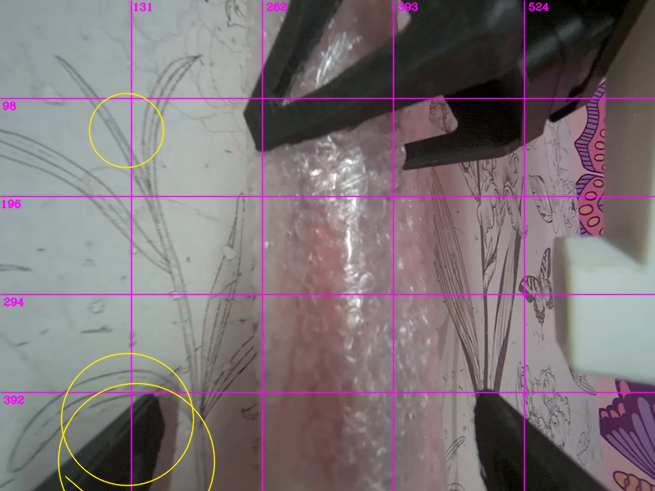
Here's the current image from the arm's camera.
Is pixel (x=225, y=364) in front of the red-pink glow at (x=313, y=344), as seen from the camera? No
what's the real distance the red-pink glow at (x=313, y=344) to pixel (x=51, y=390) 7.8 cm
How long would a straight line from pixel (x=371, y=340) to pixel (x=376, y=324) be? 0.5 cm
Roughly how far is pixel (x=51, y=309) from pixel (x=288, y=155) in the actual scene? 8.4 cm
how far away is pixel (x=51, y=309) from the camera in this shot 9.4 cm
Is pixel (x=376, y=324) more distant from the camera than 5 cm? Yes
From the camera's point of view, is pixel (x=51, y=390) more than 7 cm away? Yes
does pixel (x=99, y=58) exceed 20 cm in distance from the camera No
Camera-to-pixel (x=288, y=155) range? 10.4 cm
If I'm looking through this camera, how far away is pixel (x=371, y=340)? 10.2 cm
